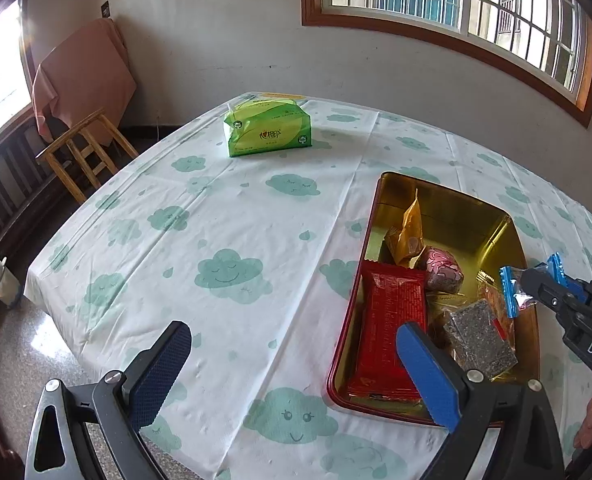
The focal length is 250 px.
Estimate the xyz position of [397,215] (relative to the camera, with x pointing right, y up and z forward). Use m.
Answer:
(0.120, 0.030, 0.282)

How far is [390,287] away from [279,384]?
0.113 metres

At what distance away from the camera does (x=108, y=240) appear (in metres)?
0.268

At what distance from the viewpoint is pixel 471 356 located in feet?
0.419

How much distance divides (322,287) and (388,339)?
83mm

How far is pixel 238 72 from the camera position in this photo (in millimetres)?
1216

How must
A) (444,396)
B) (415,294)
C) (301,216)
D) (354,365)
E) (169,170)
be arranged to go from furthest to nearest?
1. (169,170)
2. (301,216)
3. (415,294)
4. (354,365)
5. (444,396)

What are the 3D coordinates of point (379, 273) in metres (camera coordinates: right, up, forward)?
(0.067, -0.027, 0.192)

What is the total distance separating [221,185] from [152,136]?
2.103 metres

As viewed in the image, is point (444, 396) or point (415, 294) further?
point (415, 294)

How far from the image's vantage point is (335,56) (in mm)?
973

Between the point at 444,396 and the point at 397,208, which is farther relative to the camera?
the point at 397,208

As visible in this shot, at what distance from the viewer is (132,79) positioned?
1439 mm

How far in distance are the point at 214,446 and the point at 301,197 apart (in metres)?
0.278

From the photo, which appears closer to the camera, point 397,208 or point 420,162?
point 397,208

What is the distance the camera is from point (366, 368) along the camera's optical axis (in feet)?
0.478

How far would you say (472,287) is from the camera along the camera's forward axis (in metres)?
0.217

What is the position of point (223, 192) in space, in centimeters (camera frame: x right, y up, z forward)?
(-9.5, 6.4, 31.7)

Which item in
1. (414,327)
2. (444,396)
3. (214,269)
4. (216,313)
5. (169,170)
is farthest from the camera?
(169,170)

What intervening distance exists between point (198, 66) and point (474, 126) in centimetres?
163.9

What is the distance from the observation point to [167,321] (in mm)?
200

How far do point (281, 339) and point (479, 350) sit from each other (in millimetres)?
154

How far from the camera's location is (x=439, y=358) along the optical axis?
73 mm
